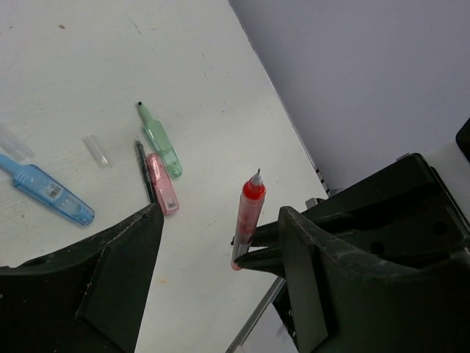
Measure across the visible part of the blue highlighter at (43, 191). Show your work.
True size ≈ 2.5 cm
Edge pixels: (38, 200), (52, 178)
Size in the image = √((52 - 38)² + (200 - 178)²) = 26 px
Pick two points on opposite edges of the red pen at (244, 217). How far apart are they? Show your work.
True size ≈ 1.0 cm
Edge pixels: (237, 216), (257, 221)
Size in the image = √((257 - 237)² + (221 - 216)²) = 21 px
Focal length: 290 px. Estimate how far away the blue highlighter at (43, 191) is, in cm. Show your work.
Distance = focal length × true size / size in the image = 290 × 2.5 / 26 = 27.9 cm
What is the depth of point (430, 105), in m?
0.551
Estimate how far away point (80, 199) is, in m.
0.323
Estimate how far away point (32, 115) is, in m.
0.311
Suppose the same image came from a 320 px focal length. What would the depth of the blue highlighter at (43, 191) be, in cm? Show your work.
Distance = focal length × true size / size in the image = 320 × 2.5 / 26 = 30.8 cm
